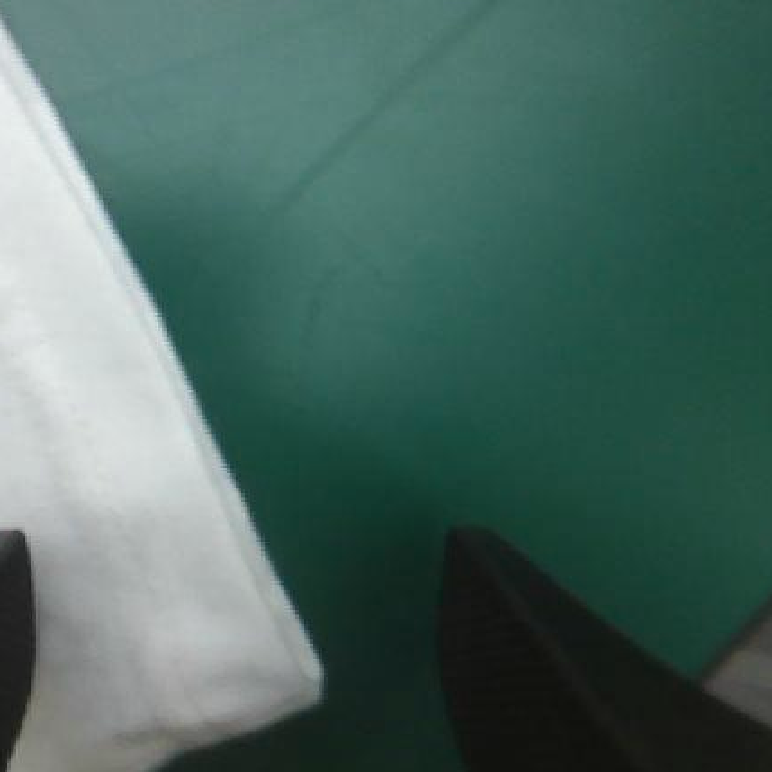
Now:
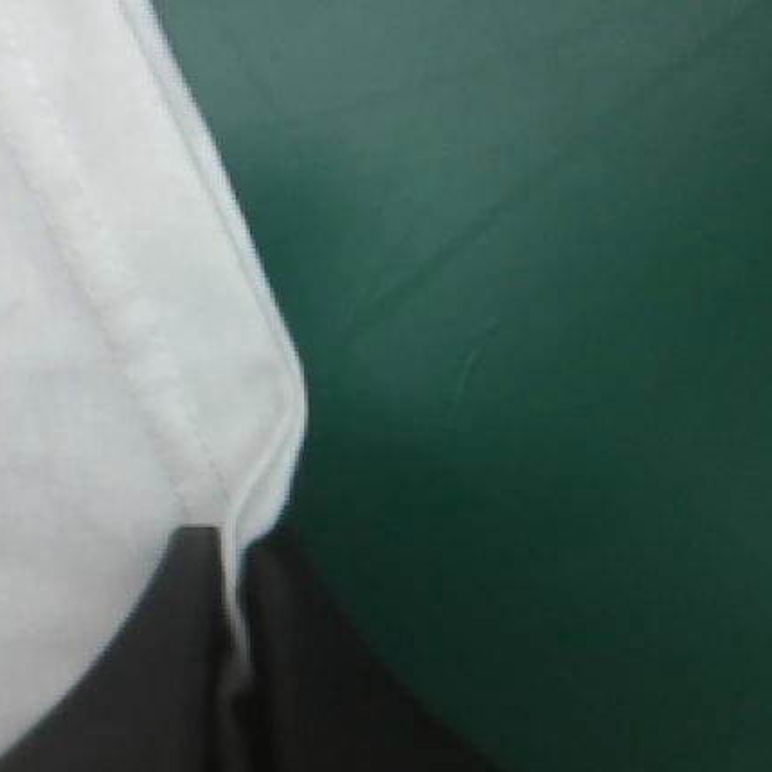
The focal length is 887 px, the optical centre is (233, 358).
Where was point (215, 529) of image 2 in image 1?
moved
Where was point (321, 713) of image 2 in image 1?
on the gripper
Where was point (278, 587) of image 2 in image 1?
on the gripper
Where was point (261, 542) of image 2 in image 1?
on the gripper
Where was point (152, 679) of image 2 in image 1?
on the gripper
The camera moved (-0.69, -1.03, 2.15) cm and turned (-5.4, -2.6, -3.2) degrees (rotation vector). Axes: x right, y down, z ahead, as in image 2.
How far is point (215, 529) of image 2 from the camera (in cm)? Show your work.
Match in image 1: it moved, so can't triangulate
Estimated depth ≈ 11.4 cm
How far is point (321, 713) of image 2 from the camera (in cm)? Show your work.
Match in image 1: it moves with the camera, so can't triangulate
Estimated depth ≈ 7.5 cm
